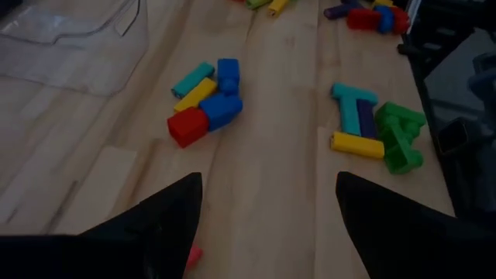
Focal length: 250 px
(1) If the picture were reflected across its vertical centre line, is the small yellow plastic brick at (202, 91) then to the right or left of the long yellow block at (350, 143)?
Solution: right
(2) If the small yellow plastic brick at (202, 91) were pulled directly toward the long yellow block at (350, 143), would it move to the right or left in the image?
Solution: right
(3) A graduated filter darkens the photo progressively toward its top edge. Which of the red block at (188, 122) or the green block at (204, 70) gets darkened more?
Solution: the green block
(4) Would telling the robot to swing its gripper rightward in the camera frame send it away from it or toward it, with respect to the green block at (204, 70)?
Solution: away from it
